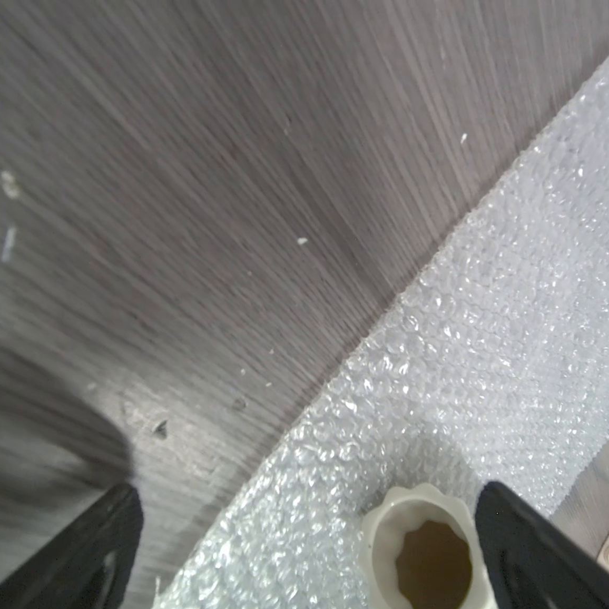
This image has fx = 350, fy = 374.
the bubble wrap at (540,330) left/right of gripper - right
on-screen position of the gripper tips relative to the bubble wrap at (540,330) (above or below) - below
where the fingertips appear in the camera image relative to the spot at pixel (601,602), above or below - above
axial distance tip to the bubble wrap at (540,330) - 10.4 cm
